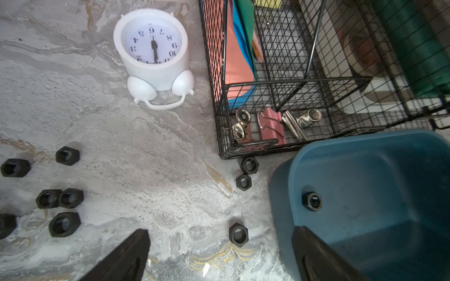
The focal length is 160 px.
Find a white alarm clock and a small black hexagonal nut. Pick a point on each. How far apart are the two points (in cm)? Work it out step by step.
White alarm clock: pixel (150, 35), depth ≈ 20.1 cm
Small black hexagonal nut: pixel (68, 154), depth ≈ 17.9 cm
Gap across the image ≈ 16.4 cm
Depth gap = 20.1 − 17.9 = 2.2 cm
Distance = √(gap across the image² + depth gap²) = √(16.4² + 2.2²) = 16.5 cm
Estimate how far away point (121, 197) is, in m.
0.18
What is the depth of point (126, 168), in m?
0.19
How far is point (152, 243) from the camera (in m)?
0.17
